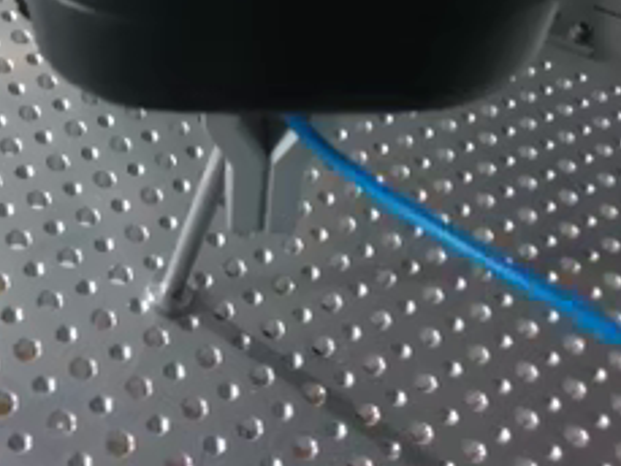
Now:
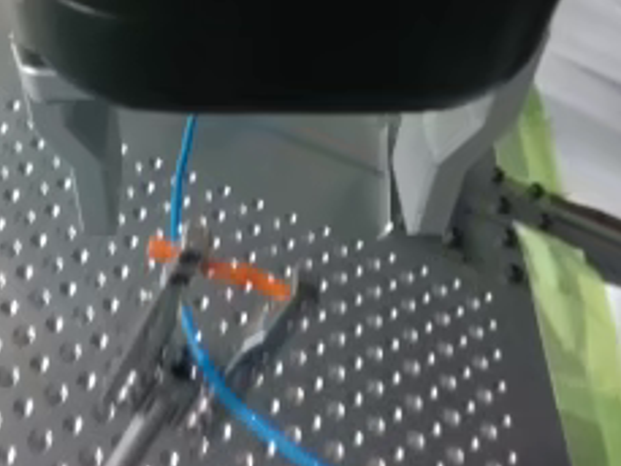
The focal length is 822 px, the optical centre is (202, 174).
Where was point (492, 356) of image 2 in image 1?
[617, 144]
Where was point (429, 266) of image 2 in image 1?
[553, 61]
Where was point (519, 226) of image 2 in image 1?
out of view
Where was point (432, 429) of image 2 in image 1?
[547, 206]
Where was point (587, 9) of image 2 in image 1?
out of view
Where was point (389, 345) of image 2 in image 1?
[504, 131]
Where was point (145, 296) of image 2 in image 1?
hidden
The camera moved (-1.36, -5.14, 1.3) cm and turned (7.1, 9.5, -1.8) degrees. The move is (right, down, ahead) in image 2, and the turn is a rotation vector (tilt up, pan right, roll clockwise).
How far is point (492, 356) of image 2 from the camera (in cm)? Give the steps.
In image 1: (617, 144)
Lens distortion: small
With the camera's turn undone = (617, 144) rotated by (-7.1, -9.5, 1.8) degrees = (458, 255)
Parallax in y = 255 - 356 = -101 px
Pixels from centre = 255 - 174 = 81 px
Depth = (focal length * move down - pixels from centre * move ahead) / parallax = (822 * (-5.14) - 81 * 1.3) / (-101) = (-4225.08 - 105.3) / (-101) = -4330.38 / (-101) = 42.9 cm
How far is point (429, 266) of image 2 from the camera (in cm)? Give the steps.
In image 1: (553, 61)
Lens distortion: small
With the camera's turn undone = (553, 61) rotated by (-7.1, -9.5, 1.8) degrees = (401, 175)
Parallax in y = 175 - 266 = -91 px
Pixels from centre = 175 - 174 = 1 px
Depth = (focal length * move down - pixels from centre * move ahead) / parallax = (822 * (-5.14) - 1 * 1.3) / (-91) = (-4225.08 - 1.3) / (-91) = -4226.38 / (-91) = 46.4 cm
